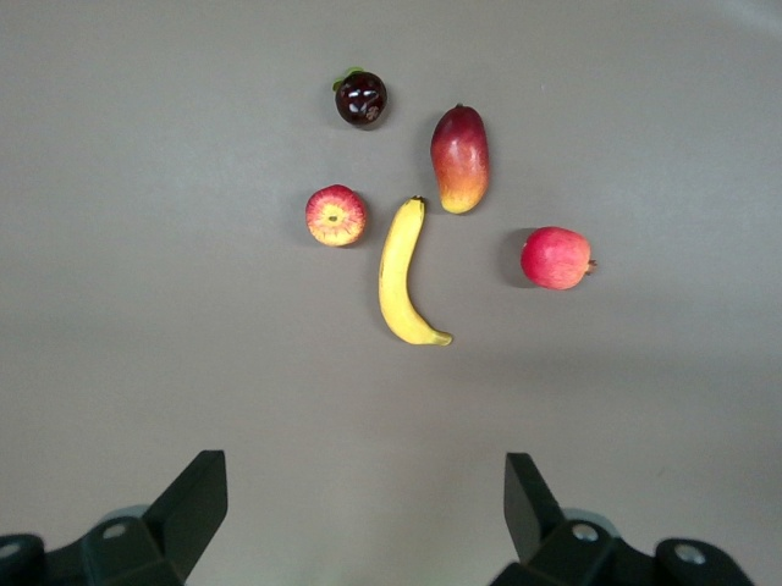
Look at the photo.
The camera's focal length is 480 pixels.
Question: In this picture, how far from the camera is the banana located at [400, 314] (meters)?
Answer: 0.592 m

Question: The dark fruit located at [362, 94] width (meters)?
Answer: 0.060 m

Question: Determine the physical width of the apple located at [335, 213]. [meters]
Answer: 0.070 m

